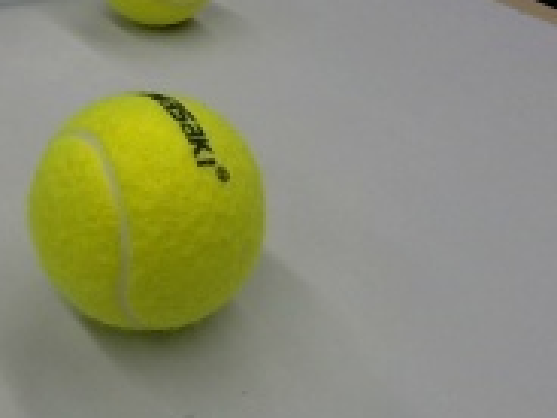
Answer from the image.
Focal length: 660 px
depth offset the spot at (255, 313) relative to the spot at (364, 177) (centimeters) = -7.1
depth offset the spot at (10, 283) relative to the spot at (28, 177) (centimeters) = -4.4
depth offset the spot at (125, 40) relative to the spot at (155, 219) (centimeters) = 19.3
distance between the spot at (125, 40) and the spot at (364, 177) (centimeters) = 15.4
